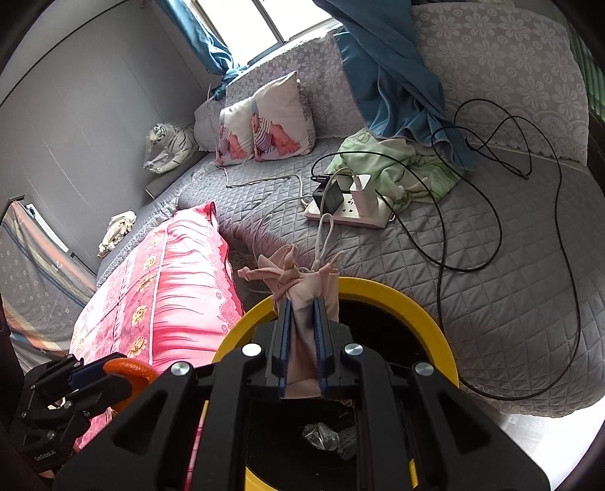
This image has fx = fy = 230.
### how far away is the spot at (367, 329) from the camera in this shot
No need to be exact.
Approximately 0.25 m.

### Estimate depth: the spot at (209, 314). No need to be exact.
Around 0.37 m.

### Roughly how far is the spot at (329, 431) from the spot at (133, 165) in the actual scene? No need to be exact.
Close to 2.64 m.

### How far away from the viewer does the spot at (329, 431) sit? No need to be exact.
The camera is 0.26 m from the spot at (329, 431).

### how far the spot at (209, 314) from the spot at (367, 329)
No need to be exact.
I'd say 0.27 m.

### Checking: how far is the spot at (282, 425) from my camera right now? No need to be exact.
The depth is 0.27 m.

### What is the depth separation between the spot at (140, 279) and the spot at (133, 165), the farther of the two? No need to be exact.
The spot at (133, 165) is 1.40 m farther back.

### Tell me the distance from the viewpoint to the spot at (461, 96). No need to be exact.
Roughly 0.45 m from the viewpoint.

